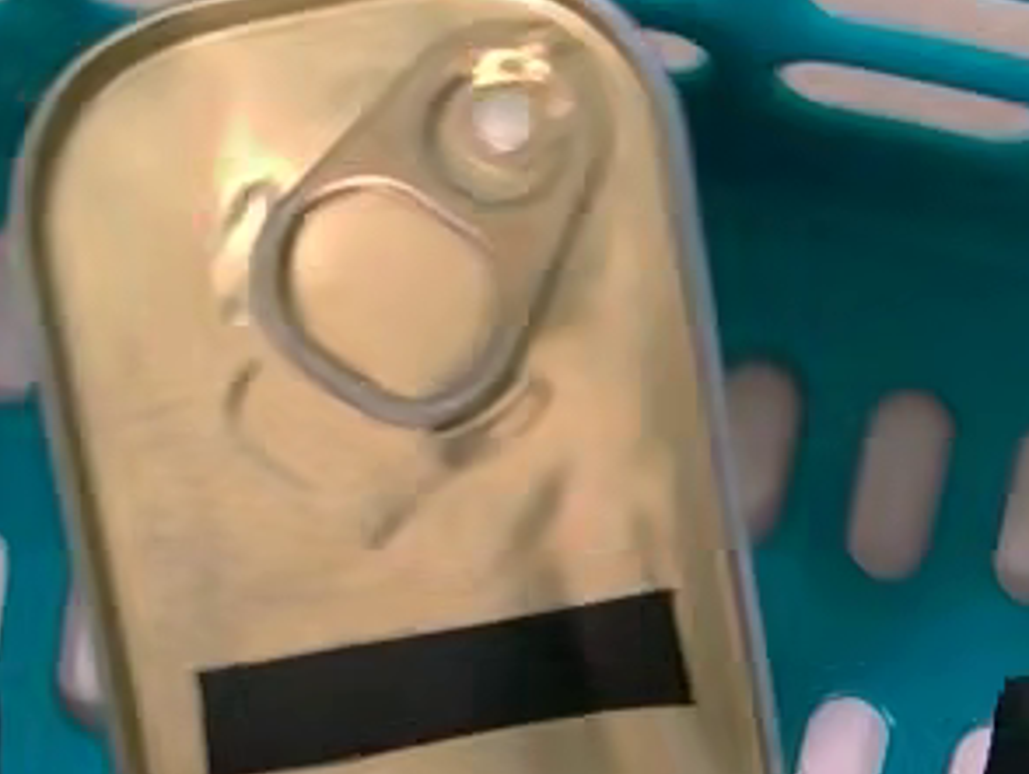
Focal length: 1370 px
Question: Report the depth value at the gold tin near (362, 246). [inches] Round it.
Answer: Approximately 4 in.

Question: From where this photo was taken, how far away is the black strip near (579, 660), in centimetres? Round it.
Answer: Looks like 11 cm.

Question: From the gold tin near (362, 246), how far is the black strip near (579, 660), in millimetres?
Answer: About 38 mm apart.

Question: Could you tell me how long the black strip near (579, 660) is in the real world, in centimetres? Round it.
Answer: 4 cm, roughly.

